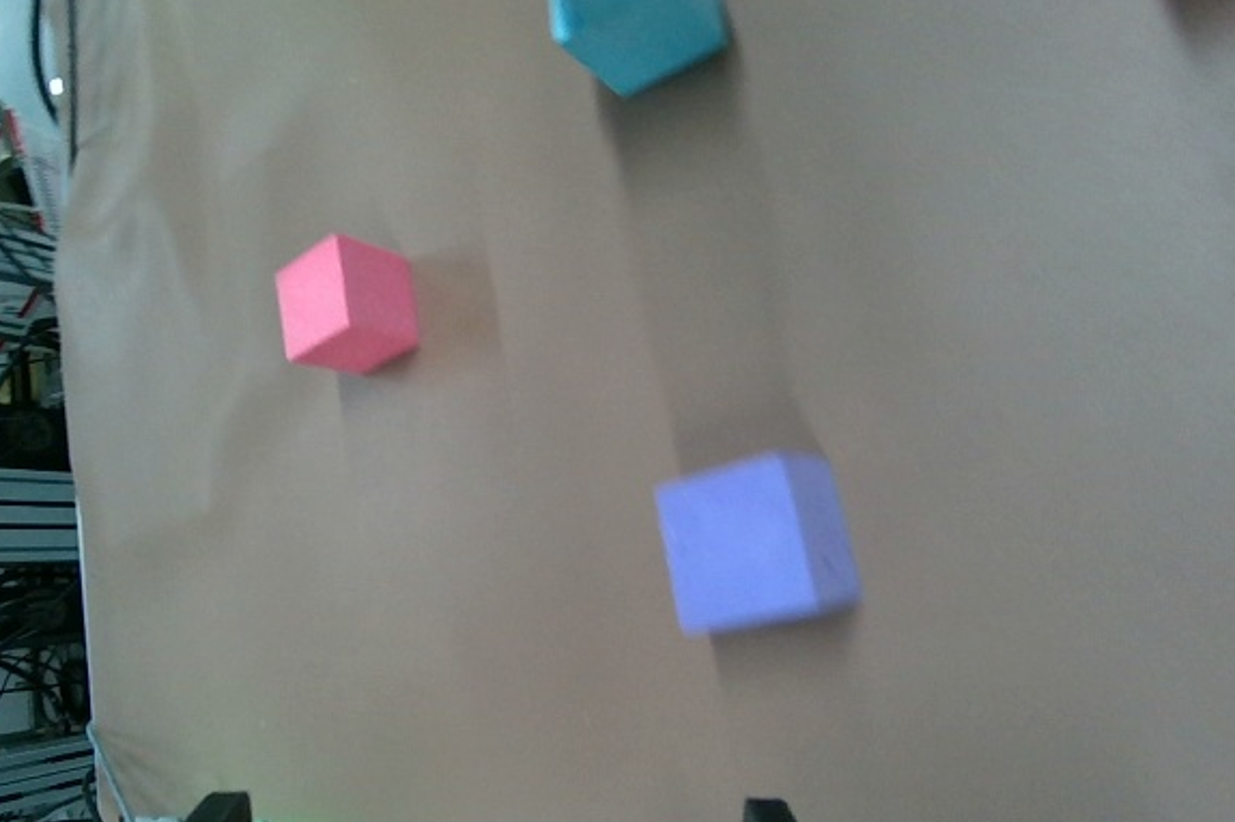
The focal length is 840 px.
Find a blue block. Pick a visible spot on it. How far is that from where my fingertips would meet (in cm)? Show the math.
Where the fingertips would meet: at (505, 816), depth ≈ 16.4 cm
Blue block: at (637, 33), depth ≈ 39.2 cm
Forward = object depth − fingertip depth = 39.2 − 16.4 = 22.8 cm
Right of the fingertips ≈ 4.8 cm
Down from the fingertips ≈ -28.7 cm
Straight-line distance = √(forward² + right² + down²) = √(22.8² + 4.8² + (-28.7)²) = 37.0 cm
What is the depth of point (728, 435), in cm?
40.4
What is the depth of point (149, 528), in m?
0.712
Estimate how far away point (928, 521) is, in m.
0.351
